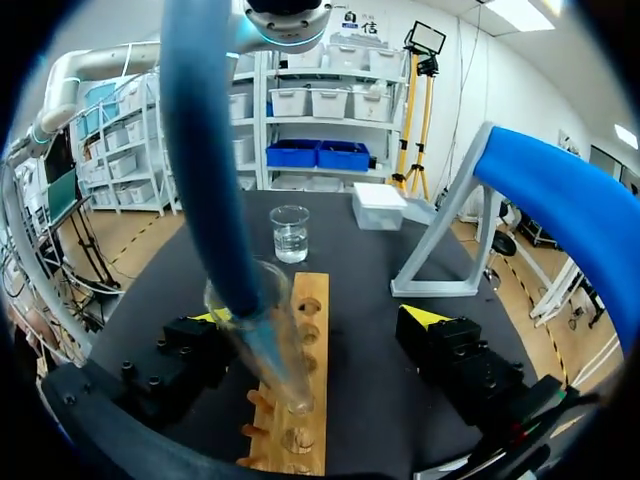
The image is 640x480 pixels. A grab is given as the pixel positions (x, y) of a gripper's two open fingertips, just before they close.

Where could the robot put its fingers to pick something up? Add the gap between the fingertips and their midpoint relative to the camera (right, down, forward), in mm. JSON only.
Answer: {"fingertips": [[265, 230], [314, 228]], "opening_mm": 84, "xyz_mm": [-57, -6, 352]}

